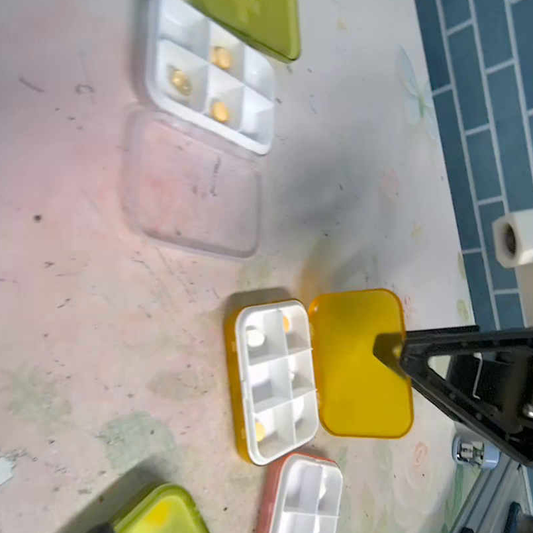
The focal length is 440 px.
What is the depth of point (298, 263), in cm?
34.2
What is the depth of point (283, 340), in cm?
31.0
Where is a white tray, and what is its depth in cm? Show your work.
Pixel: (187, 34)
Opposite edges: (147, 41), (273, 105)
Apparent size = √((273 − 147)² + (105 − 41)²) = 141 px
Actual size ≈ 8.6 cm
Distance = focal length × actual size / apparent size = 440 × 8.6 / 141 = 26.8 cm
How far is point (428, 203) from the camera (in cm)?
52.9
